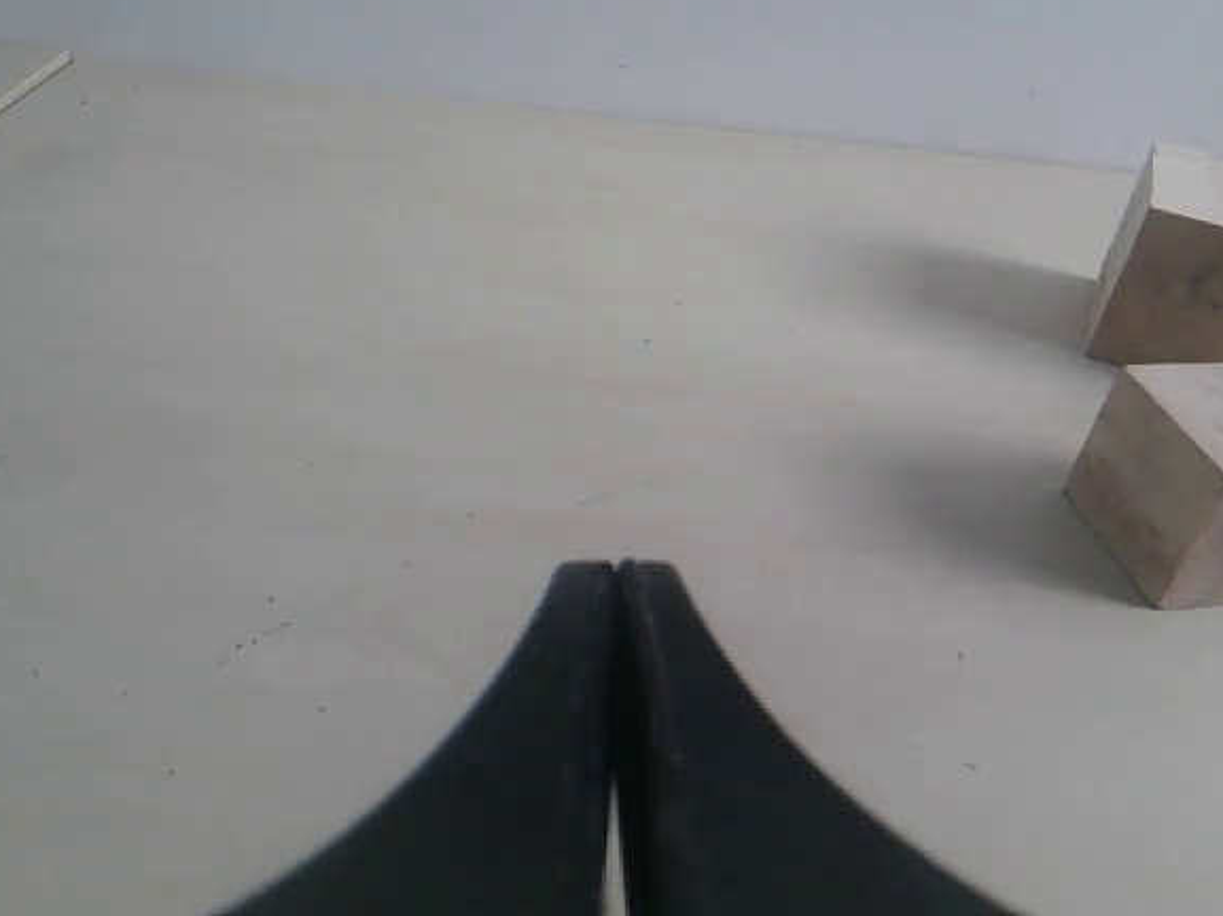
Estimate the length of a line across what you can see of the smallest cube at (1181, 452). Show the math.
Physical span: about 8.0 cm
Endpoints: (1181, 365), (1181, 607)
Apparent span = 607 - 365 = 242 px
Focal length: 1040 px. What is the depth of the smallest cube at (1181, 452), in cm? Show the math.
Distance from the camera = focal length * physical span / apparent span = 1040 * 8.0 / 242 = 34.4 cm
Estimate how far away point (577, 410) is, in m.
0.422
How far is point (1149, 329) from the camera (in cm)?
45.4
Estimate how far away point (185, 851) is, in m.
0.266
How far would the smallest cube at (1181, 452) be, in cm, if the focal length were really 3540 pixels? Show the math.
Distance from the camera = focal length * physical span / apparent span = 3540 * 8.0 / 242 = 117.0 cm
